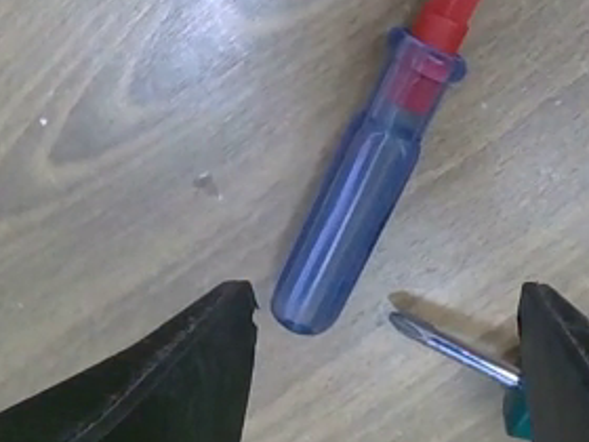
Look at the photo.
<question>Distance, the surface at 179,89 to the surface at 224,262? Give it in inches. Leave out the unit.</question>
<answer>1.9</answer>
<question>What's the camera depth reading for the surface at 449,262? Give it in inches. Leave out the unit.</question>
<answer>8.7</answer>
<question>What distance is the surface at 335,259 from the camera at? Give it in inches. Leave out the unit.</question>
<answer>8.1</answer>
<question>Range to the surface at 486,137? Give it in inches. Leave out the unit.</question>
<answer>8.2</answer>
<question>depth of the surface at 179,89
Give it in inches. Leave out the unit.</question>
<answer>8.4</answer>
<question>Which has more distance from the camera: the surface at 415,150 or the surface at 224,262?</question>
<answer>surface at 224,262</answer>
